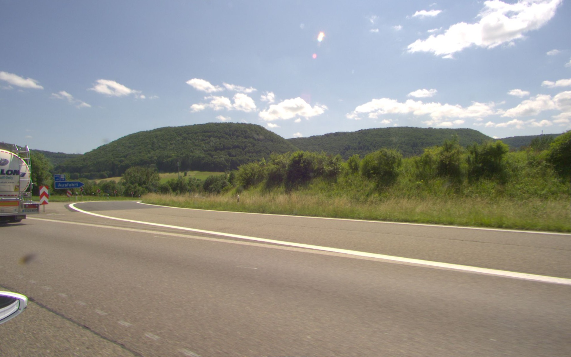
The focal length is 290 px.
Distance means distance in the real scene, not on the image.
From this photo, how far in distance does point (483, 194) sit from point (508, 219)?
12925 millimetres

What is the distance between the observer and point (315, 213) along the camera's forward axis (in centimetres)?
1513

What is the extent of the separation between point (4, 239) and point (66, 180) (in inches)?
1571

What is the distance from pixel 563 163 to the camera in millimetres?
21218

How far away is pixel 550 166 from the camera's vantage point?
2162cm

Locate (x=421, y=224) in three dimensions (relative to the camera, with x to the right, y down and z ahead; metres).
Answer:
(5.33, 1.54, 11.46)

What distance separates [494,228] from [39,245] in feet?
45.9

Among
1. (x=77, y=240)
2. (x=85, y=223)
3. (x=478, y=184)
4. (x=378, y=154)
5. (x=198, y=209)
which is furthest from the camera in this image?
(x=378, y=154)

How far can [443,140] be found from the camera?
25781 mm

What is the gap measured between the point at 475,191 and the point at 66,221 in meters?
25.8

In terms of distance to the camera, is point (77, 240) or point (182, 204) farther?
point (182, 204)

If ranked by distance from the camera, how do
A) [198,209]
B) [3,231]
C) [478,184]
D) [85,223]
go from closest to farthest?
[3,231] < [85,223] < [198,209] < [478,184]

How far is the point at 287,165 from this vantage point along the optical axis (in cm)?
3303

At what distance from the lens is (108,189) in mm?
50229

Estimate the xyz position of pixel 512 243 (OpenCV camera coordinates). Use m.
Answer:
(5.99, 1.51, 7.71)

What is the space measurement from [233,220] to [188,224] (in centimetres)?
245

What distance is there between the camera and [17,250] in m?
7.03

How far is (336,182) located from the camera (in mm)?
29486

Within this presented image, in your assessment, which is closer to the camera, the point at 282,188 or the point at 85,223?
the point at 85,223

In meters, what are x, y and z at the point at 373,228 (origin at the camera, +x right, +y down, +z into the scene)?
(3.19, 1.56, 10.60)

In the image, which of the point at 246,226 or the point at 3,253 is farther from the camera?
the point at 246,226

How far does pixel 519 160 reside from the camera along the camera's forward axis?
76.7ft

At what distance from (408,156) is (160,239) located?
2599 centimetres
